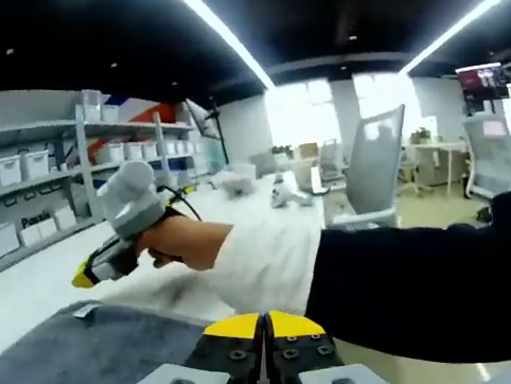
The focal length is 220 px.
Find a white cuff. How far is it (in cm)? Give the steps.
Location: (261, 274)
Edges: (216, 260), (312, 274)
Span in pixels = √((312 - 216)² + (274 - 260)²) = 97 px
Physical span ≈ 8.2 cm
Depth = focal length · physical span / span in pixels = 220 · 8.2 / 97 = 18.6 cm
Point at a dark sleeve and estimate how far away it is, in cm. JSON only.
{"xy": [393, 298], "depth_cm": 12.9}
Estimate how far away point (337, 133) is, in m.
5.029
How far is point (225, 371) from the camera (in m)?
0.063
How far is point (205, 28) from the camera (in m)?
2.362
